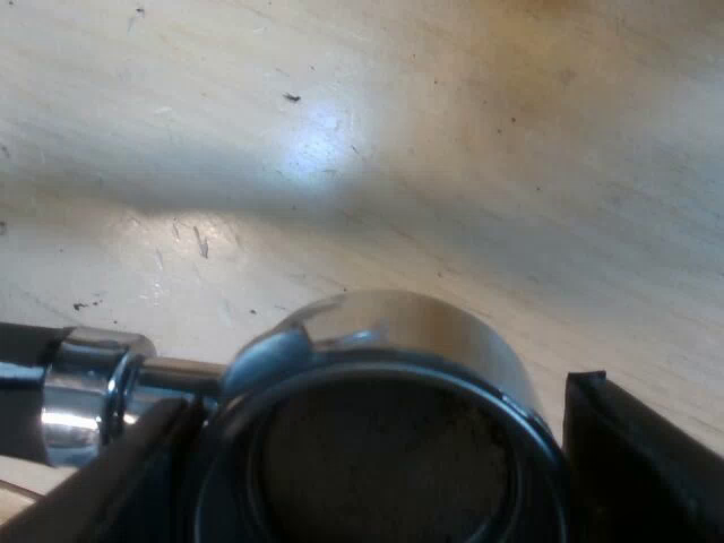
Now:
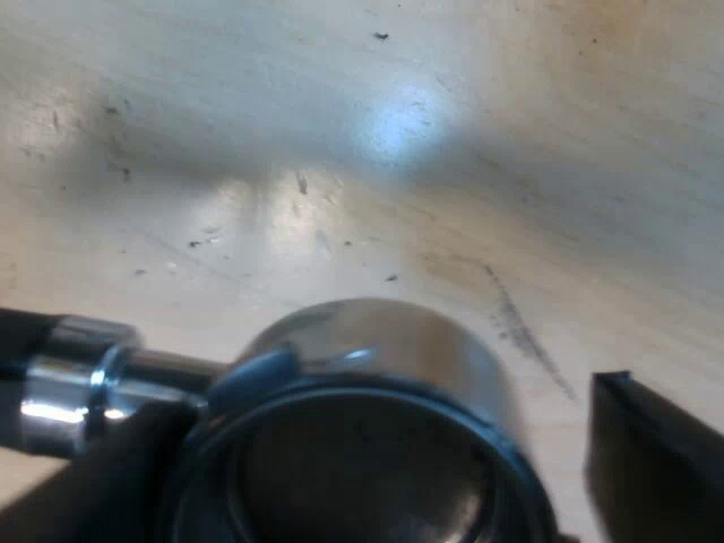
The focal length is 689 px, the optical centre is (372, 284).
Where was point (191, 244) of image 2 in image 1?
[75, 307]
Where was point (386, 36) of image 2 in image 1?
[298, 98]
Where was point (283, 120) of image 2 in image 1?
[183, 178]
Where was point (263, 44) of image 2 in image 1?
[162, 96]
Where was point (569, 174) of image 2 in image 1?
[485, 252]
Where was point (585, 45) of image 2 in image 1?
[504, 123]
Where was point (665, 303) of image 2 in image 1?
hidden
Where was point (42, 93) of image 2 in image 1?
out of view
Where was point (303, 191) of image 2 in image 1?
[204, 255]
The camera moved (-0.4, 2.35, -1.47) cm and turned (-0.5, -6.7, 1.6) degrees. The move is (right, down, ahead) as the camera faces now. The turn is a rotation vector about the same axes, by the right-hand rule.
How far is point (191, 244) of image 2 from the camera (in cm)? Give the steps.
In image 1: (75, 307)
Lens distortion: small
Without the rotation = (75, 307) rotated by (0.5, 6.7, -1.6) degrees = (167, 307)
Parallax in y = 307 − 244 = 63 px
Pixels from centre = 307 − 284 = 23 px
Depth = (focal length × move down − pixels from centre × move ahead) / parallax = (689 × 2.35 − 23 × (-1.47)) / 63 = (1619.15 − (-33.81)) / 63 = 1652.96 / 63 = 26.2 cm
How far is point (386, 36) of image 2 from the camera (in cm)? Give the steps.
In image 1: (298, 98)
Lens distortion: small
Without the rotation = (298, 98) rotated by (0.5, 6.7, -1.6) degrees = (374, 94)
Parallax in y = 94 − 36 = 58 px
Pixels from centre = 94 − 284 = -190 px
Depth = (focal length × move down − pixels from centre × move ahead) / parallax = (689 × 2.35 − (-190) × (-1.47)) / 58 = (1619.15 − 279.3) / 58 = 1339.85 / 58 = 23.1 cm
